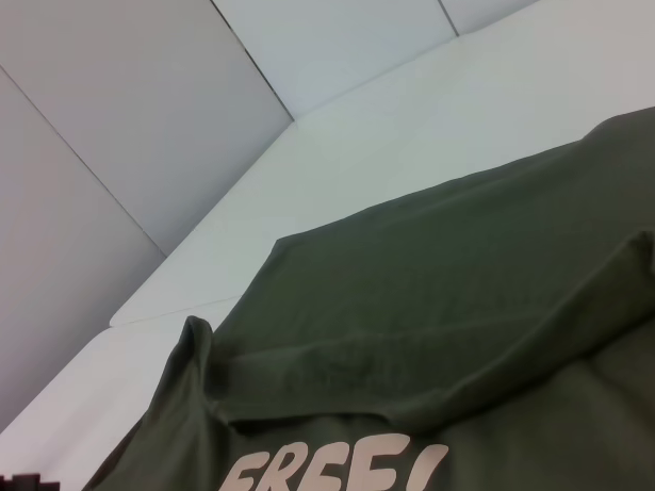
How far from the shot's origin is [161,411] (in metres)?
0.576

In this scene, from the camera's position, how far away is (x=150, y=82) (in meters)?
1.163

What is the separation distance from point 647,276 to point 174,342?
1.771 feet

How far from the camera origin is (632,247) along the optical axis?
1.065 ft

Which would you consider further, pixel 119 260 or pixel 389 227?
pixel 119 260

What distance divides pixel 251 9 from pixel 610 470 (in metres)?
1.117

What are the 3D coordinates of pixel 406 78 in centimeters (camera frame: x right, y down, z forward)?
(12.8, -27.2, 105.0)

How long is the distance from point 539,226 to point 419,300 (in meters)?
0.101

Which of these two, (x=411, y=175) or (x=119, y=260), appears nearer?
(x=411, y=175)

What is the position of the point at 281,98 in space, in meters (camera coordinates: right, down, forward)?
(-0.094, -0.302, 1.330)

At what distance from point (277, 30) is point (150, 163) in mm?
344

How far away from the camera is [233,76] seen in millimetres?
1270

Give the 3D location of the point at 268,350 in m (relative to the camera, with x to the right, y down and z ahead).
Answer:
(-0.050, 0.091, 0.556)

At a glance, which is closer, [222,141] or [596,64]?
[596,64]

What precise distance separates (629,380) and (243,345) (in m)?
0.367

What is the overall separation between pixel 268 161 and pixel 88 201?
1.061 ft

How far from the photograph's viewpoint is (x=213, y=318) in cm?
72.1

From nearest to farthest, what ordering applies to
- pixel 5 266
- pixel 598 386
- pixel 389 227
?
pixel 598 386
pixel 389 227
pixel 5 266

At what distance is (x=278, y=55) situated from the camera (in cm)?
125.7

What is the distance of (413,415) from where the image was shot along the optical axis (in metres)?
0.354

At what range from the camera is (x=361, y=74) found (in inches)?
46.74

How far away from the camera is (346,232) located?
0.667 meters

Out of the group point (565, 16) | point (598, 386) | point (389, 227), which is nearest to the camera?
point (598, 386)
